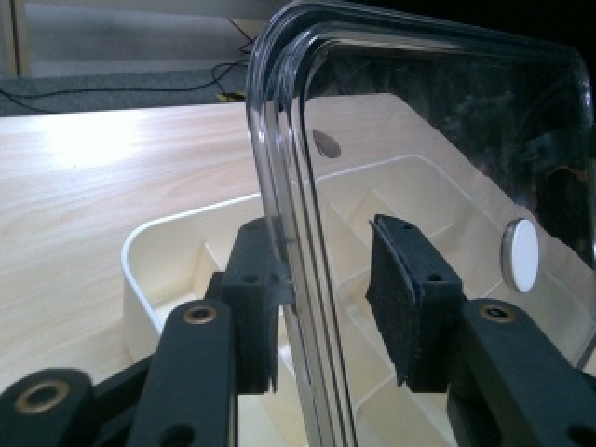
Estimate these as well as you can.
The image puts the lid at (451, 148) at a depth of 20.0 cm.
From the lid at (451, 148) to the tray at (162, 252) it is 16.4 cm.
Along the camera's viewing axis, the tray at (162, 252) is 22.8 cm out.
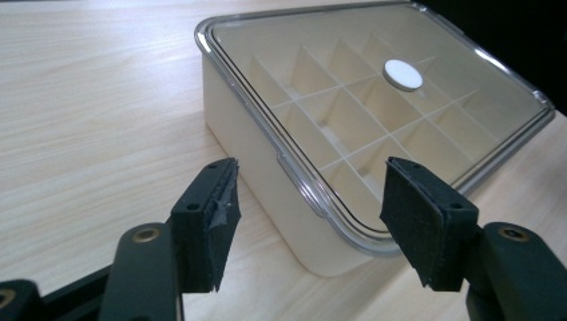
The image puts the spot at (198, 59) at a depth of 31.4 cm.
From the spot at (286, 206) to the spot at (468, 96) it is 26.6 cm.
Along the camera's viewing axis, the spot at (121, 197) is 20.6 cm out.
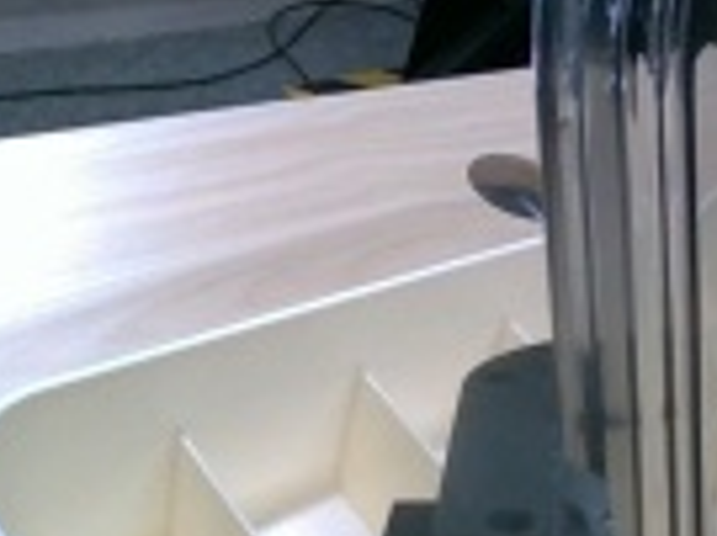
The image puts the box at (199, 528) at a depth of 30.2 cm.
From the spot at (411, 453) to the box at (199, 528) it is 6.0 cm.
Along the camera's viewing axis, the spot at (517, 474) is 8.4 cm out.
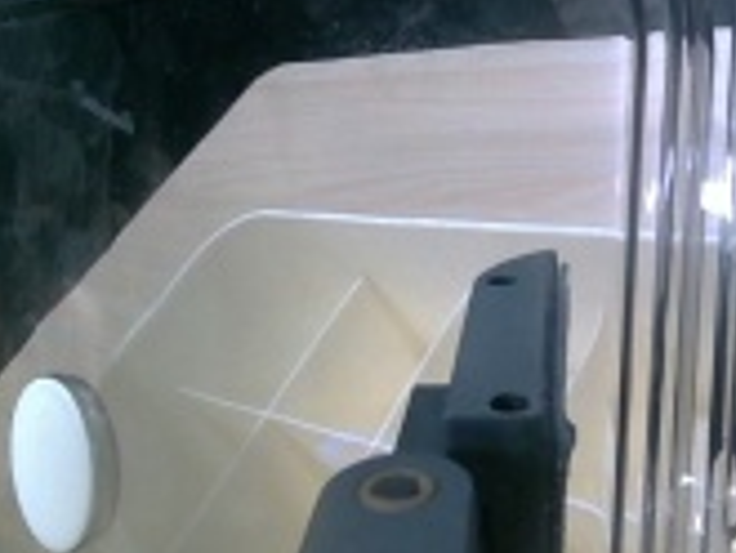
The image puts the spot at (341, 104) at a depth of 20.0 cm.
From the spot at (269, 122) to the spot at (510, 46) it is 6.6 cm.
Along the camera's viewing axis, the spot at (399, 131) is 19.2 cm out.
